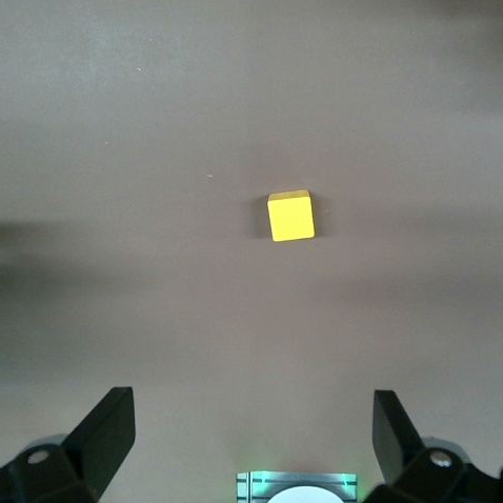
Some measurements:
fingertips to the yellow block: 2 centimeters right, 7 centimeters up, 32 centimeters forward
